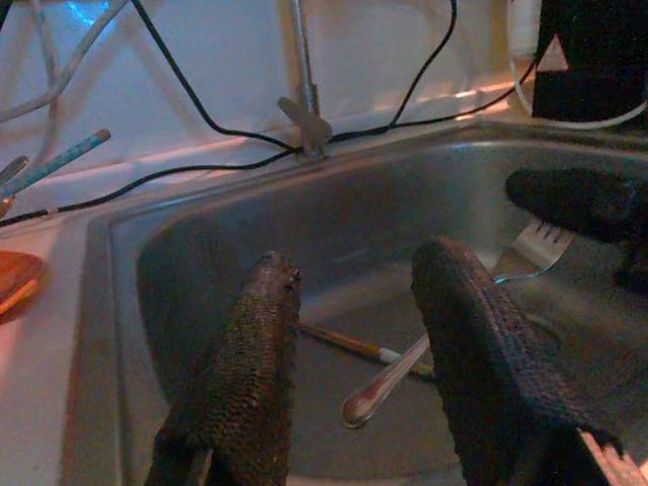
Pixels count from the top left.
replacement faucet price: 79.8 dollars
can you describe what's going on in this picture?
two dark, textured gripper fingers reach into a metal sink where a fork and a thin brown stick are lying. another dark rounded object pokes in from the right. black and white cables run along the wall behind, and a rounded orange object sits at the left edge.
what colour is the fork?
silver
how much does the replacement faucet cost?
79.8 dollars
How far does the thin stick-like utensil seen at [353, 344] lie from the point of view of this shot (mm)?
About 463 millimetres.
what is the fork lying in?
a metal sink
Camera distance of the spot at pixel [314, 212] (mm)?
About 482 millimetres.
